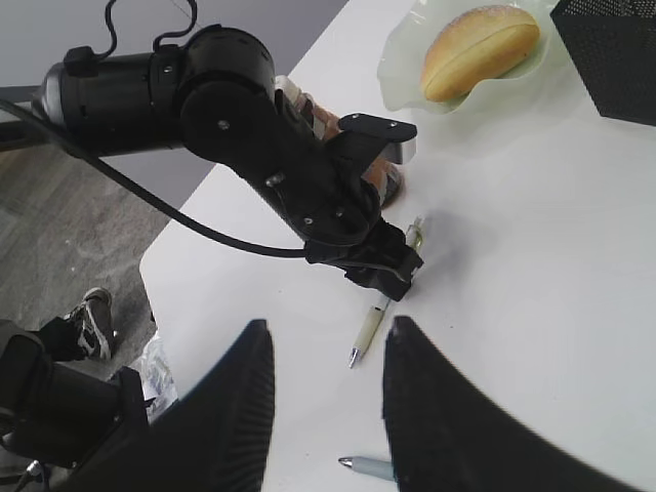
Checking the green plate near x=399, y=72 against the bread near x=479, y=48, the one with less depth is the bread.
From the viewpoint of this photo, the spot at pixel x=74, y=171 is 454.3 cm away.
In this image, the spot at pixel x=367, y=255 is behind the spot at pixel x=257, y=144 by roughly 8.4 cm.
The spot at pixel x=211, y=417 has a depth from the camera of 7.7 cm.
